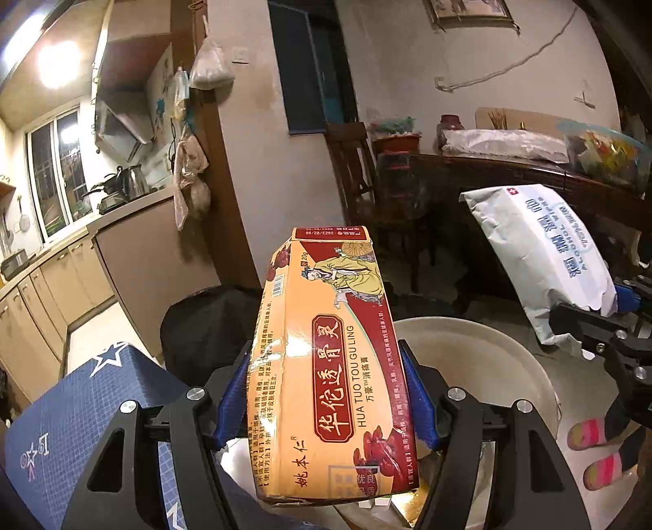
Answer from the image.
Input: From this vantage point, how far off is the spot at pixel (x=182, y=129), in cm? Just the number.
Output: 79.4
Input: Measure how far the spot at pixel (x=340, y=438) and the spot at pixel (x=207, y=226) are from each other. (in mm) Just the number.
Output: 1133
